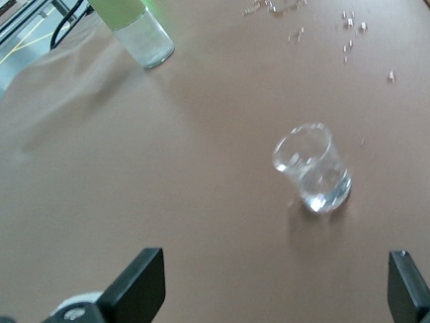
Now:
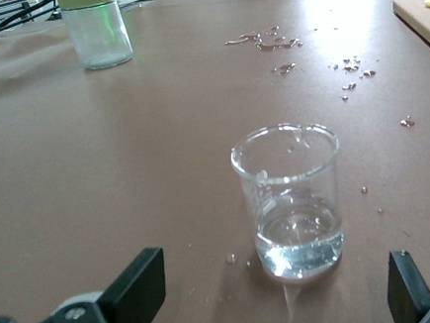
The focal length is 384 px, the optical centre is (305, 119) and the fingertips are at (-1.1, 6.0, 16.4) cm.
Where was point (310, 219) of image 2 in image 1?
[329, 175]
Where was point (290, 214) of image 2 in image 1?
[317, 173]
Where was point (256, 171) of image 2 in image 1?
[291, 156]
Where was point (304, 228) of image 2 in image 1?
[327, 179]
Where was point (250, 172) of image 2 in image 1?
[287, 162]
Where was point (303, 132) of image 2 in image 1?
[312, 129]
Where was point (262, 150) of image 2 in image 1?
[290, 144]
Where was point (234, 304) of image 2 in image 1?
[296, 231]
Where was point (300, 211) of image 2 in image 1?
[322, 170]
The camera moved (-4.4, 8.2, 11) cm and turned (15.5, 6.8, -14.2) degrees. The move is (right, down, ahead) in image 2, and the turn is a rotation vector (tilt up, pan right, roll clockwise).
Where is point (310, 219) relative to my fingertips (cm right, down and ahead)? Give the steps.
In image 1: (329, 175)
Lens distortion: small
Without the rotation = (329, 175) rotated by (-15.5, -6.8, 14.2) degrees = (254, 286)
Parallax in y = 286 - 219 = 67 px
Pixels from centre = 286 - 119 = 167 px
Depth = (focal length * move down - pixels from centre * move ahead) / parallax = (384 * 8.2 - 167 * 11) / 67 = (3148.8 - 1837) / 67 = 1311.8 / 67 = 19.6 cm
Right of the camera = (x - centre x) * depth / focal length = (310 - 305) * 19.6 / 384 = 0.3 cm
Down from the camera = (y - centre y) * depth / focal length = (219 - 119) * 19.6 / 384 = 5.1 cm
From the fingertips = (right, down, depth) - fingertips = (0.3, 5.1, 19.6) - (-1.1, 6.0, 16.4) = (1.4, -0.9, 3.2) cm
Between the fingers? no
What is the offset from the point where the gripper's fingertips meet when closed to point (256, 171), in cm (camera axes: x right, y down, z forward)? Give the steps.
In image 1: (291, 156)
Lens distortion: small
Without the rotation = (291, 156) rotated by (-15.5, -6.8, 14.2) degrees = (220, 256)
Parallax in y = 256 - 171 = 85 px
Pixels from centre = 256 - 119 = 137 px
Depth = (focal length * move down - pixels from centre * move ahead) / parallax = (384 * 8.2 - 137 * 11) / 85 = (3148.8 - 1507) / 85 = 1641.8 / 85 = 19.3 cm
Right of the camera = (x - centre x) * depth / focal length = (256 - 305) * 19.3 / 384 = -2.5 cm
Down from the camera = (y - centre y) * depth / focal length = (171 - 119) * 19.3 / 384 = 2.6 cm
From the fingertips = (right, down, depth) - fingertips = (-2.5, 2.6, 19.3) - (-1.1, 6.0, 16.4) = (-1.4, -3.4, 2.9) cm
Between the fingers? no
